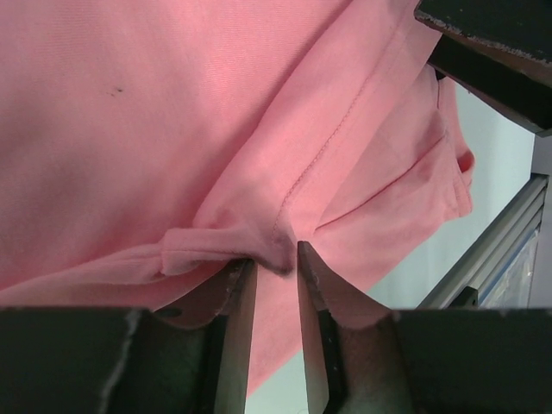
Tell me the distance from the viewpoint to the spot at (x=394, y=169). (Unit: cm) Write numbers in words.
twenty centimetres
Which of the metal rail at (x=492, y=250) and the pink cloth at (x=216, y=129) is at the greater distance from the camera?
the metal rail
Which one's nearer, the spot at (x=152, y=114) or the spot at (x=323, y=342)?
the spot at (x=323, y=342)
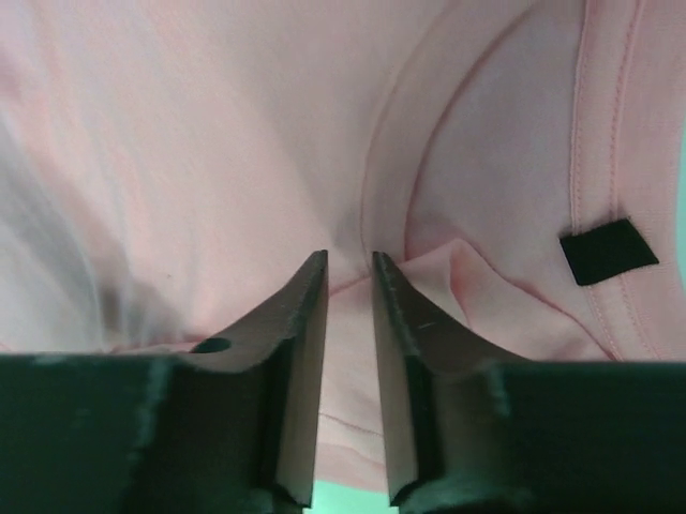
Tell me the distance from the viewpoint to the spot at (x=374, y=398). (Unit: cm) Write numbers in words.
eighteen centimetres
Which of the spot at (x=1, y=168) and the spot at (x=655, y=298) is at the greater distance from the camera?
the spot at (x=1, y=168)
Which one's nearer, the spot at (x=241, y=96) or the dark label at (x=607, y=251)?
the dark label at (x=607, y=251)
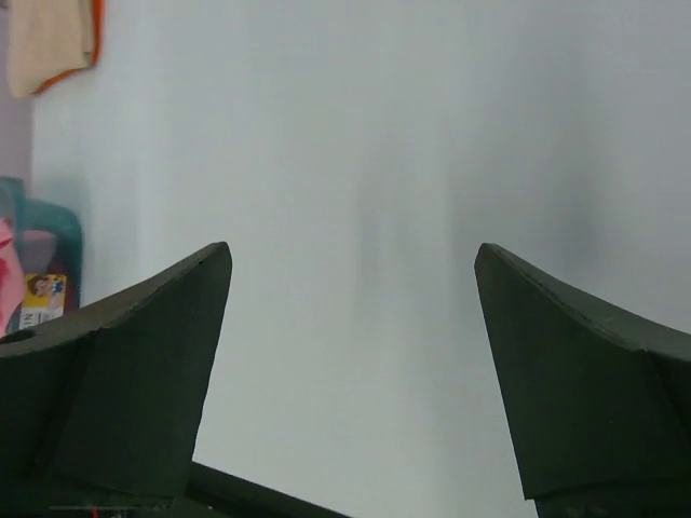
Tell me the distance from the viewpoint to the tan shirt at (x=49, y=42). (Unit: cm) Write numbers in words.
sixty-four centimetres
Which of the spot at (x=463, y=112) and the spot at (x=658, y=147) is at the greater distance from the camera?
the spot at (x=463, y=112)
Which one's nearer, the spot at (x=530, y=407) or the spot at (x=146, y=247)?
the spot at (x=530, y=407)
